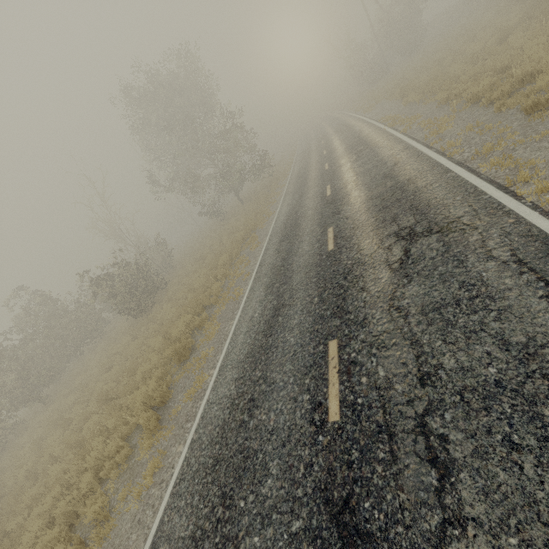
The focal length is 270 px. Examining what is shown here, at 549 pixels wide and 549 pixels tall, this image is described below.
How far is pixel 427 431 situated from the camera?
3.05m

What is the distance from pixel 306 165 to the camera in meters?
22.1

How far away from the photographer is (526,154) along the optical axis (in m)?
5.93

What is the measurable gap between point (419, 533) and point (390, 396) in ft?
4.44

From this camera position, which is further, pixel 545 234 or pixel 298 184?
pixel 298 184

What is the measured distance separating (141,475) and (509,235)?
346 inches

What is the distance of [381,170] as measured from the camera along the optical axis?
1025 cm

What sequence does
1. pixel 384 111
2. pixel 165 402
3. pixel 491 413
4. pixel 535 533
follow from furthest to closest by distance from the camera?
pixel 384 111, pixel 165 402, pixel 491 413, pixel 535 533

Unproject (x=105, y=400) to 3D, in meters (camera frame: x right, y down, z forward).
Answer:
(-6.97, 5.20, 11.35)

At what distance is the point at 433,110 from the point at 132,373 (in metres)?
17.5

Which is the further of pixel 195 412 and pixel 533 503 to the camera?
pixel 195 412

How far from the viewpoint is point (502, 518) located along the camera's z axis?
2266 mm

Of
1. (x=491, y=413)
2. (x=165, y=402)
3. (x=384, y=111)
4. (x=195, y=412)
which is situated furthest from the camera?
(x=384, y=111)

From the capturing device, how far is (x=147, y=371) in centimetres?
1115

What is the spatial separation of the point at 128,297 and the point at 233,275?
30.4 feet

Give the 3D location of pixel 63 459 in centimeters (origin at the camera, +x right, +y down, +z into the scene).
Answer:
(-752, 660, 980)

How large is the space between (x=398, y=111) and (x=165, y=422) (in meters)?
19.7

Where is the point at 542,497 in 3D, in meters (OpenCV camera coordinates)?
(2.17, 1.81, 2.22)

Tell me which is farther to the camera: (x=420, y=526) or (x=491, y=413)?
(x=491, y=413)

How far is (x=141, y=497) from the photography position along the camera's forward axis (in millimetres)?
5742

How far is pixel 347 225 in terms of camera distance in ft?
27.7

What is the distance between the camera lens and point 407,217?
6648 millimetres

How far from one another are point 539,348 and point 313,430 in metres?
2.91
